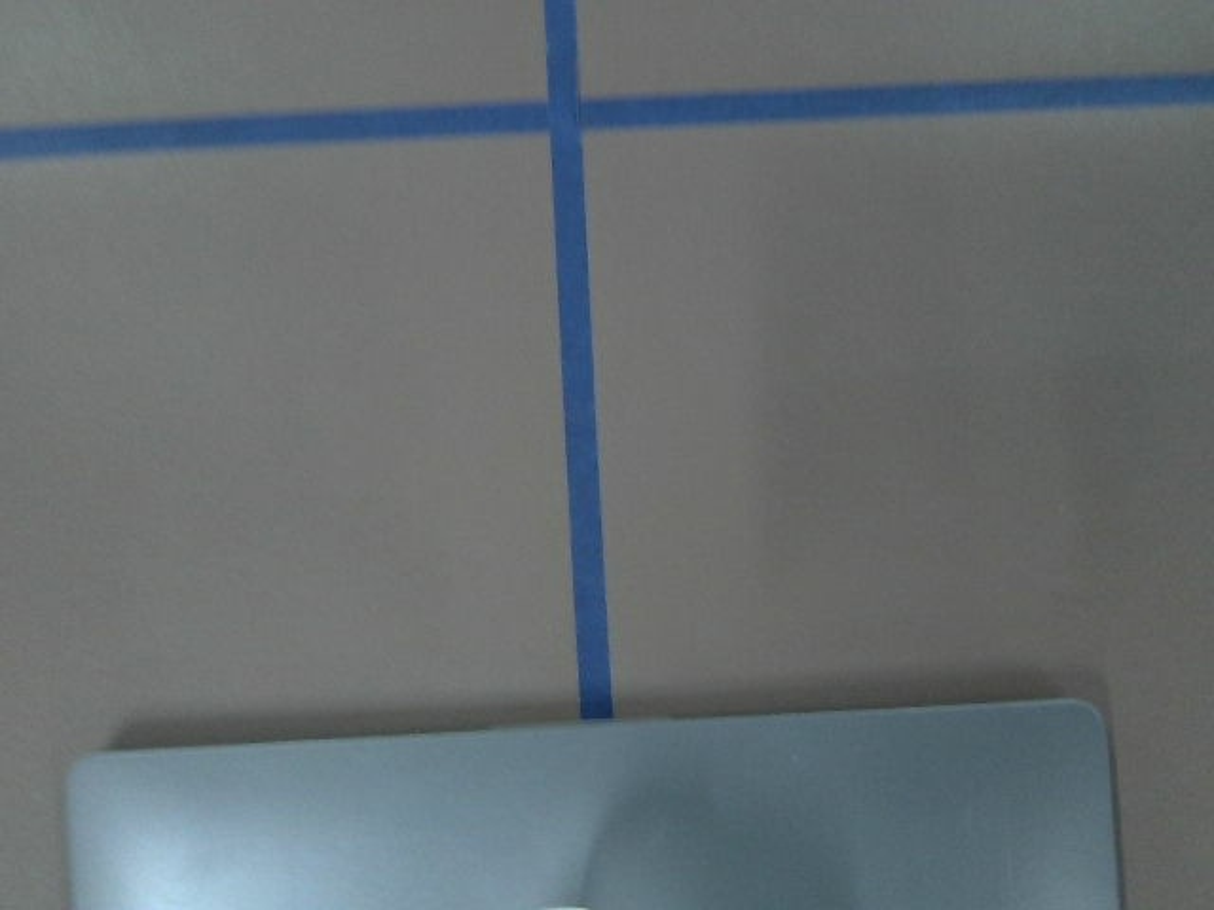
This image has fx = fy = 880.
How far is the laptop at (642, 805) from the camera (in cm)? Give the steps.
Real size ≈ 29.2 cm
Opposite edges: (69, 805), (1112, 805)
Apparent size = 1112 - 69 = 1043 px
Depth = focal length * real size / apparent size = 880 * 29.2 / 1043 = 24.6 cm
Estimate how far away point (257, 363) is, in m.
0.258
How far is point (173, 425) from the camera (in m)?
0.258
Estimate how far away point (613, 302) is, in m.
0.259
